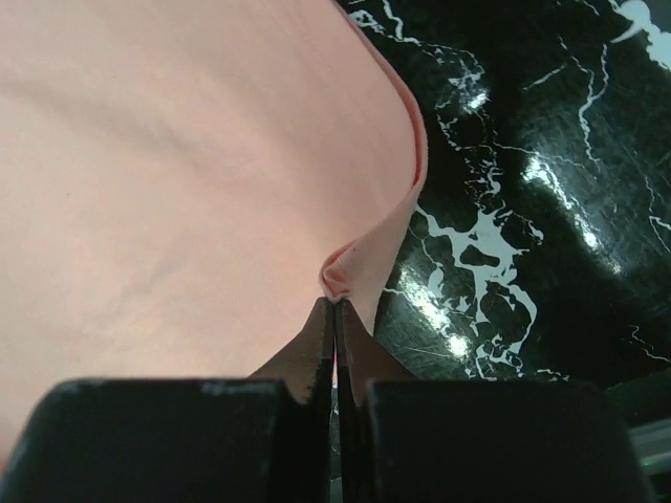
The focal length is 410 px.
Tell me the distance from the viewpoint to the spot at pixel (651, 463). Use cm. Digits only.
20.0

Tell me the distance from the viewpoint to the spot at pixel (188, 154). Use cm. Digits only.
22.6

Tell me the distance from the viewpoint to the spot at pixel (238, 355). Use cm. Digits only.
27.2

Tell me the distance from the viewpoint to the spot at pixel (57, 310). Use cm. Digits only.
32.5

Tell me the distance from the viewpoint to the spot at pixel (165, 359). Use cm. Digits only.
30.2

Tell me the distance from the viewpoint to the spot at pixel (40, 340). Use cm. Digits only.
35.0

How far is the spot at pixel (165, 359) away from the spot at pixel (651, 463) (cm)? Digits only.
30.1

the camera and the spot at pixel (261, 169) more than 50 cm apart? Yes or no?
No.

